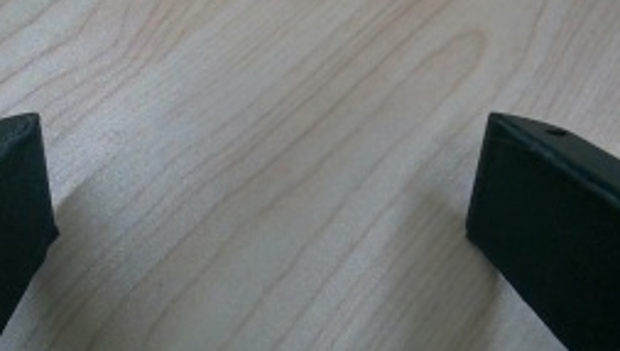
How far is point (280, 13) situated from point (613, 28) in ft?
0.273

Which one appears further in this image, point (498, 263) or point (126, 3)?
point (126, 3)

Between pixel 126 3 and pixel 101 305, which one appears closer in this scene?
pixel 101 305

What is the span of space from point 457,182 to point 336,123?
1.12 inches

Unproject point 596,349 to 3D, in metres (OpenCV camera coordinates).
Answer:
(0.036, 0.022, 0.074)

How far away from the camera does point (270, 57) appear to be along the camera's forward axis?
124 mm

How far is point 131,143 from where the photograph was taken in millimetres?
110

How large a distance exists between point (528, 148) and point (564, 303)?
2.2 cm

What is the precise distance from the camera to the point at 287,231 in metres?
0.109

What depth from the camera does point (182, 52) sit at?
12.1 cm

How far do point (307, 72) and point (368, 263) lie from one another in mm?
46

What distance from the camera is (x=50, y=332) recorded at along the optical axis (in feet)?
0.308

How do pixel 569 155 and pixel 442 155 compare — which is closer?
pixel 569 155

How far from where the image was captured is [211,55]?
12.2 centimetres

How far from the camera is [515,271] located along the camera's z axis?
92mm

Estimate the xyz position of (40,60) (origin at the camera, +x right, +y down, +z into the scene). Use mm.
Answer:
(-62, -27, 114)

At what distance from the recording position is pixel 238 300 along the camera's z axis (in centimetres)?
10.2

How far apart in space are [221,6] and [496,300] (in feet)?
0.291

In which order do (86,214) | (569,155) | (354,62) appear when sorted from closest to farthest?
(569,155) → (86,214) → (354,62)

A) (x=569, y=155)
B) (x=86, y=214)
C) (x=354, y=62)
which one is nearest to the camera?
(x=569, y=155)

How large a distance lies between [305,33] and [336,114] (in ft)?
0.074

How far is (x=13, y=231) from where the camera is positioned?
0.076 meters

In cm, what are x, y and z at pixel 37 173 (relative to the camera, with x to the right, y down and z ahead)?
(-4.6, 0.0, 8.4)
